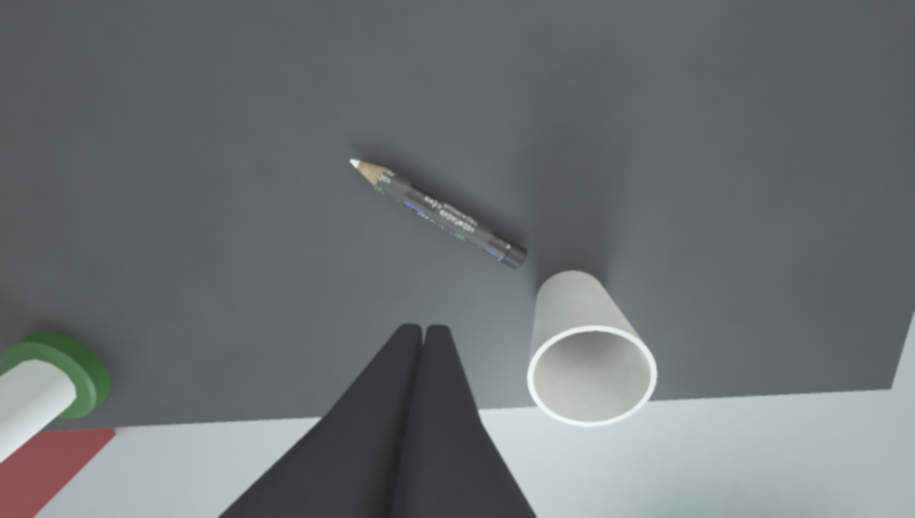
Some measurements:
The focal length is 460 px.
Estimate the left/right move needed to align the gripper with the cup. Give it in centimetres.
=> 9.8 centimetres to the right
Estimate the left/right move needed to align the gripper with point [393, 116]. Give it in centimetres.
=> 4.4 centimetres to the left
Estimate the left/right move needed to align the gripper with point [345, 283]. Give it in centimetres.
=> 9.1 centimetres to the left
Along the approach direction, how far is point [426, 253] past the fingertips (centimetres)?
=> 22.7 centimetres
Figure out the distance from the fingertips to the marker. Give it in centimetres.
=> 21.3 centimetres
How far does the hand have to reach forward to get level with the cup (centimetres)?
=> 17.8 centimetres
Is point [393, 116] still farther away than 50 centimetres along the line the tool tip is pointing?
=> No
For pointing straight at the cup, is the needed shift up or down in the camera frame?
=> Down
